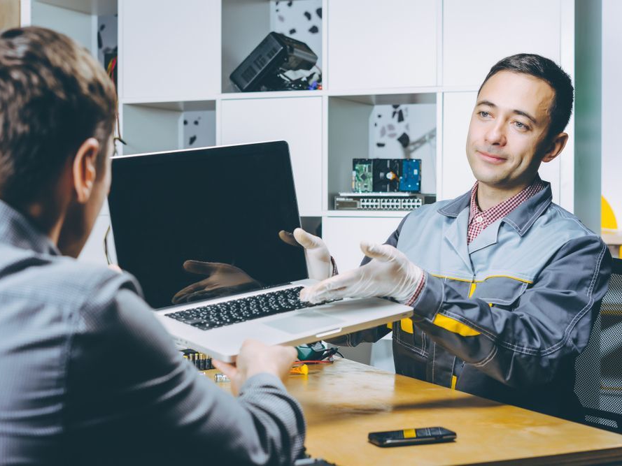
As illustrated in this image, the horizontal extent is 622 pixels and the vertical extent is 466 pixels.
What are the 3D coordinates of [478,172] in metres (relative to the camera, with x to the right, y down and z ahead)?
(0.41, -0.15, 1.72)

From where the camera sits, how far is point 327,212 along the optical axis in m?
2.53

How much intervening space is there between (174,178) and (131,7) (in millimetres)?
1573

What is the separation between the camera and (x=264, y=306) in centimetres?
136

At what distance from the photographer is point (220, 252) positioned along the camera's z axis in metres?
1.46

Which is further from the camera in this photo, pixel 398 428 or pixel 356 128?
pixel 356 128

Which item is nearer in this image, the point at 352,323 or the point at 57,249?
the point at 57,249

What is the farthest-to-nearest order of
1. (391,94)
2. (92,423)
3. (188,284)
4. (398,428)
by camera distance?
1. (391,94)
2. (188,284)
3. (398,428)
4. (92,423)

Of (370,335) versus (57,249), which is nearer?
(57,249)

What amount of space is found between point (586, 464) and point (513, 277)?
1.74 feet

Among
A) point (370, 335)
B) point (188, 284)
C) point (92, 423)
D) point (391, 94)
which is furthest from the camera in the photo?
point (391, 94)

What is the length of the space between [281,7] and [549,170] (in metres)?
1.34

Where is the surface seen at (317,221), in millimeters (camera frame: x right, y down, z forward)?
(24, -45, 2672)

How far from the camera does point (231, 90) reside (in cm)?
277

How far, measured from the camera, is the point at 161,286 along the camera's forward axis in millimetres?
1389

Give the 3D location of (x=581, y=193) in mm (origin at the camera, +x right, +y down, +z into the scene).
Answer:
(948, -137, 2466)

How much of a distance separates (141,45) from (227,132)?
0.49 m

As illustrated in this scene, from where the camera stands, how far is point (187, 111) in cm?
303

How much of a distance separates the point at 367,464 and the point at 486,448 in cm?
20

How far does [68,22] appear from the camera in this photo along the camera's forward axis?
2979mm

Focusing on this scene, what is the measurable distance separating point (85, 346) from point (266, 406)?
28 centimetres

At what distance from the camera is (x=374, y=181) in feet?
8.41

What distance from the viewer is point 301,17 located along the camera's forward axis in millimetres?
2931
